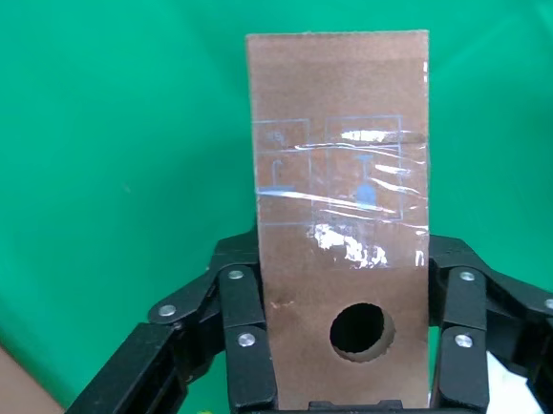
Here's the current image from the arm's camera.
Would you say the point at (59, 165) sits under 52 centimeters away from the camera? yes
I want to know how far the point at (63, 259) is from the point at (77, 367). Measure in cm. 9 centimeters
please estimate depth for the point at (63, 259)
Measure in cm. 34 centimeters
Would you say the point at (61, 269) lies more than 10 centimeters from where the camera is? yes
